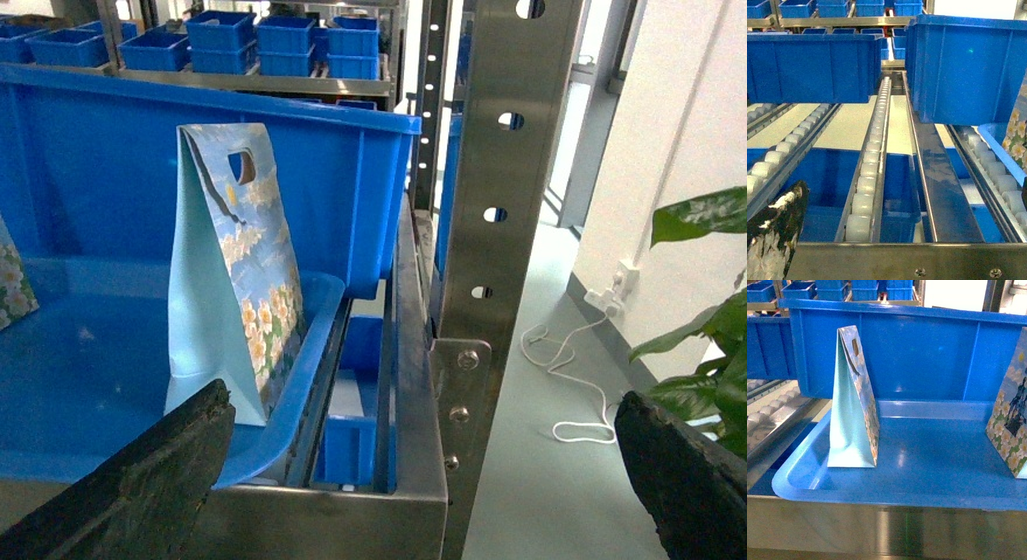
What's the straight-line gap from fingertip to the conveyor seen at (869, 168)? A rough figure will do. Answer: 27 cm.
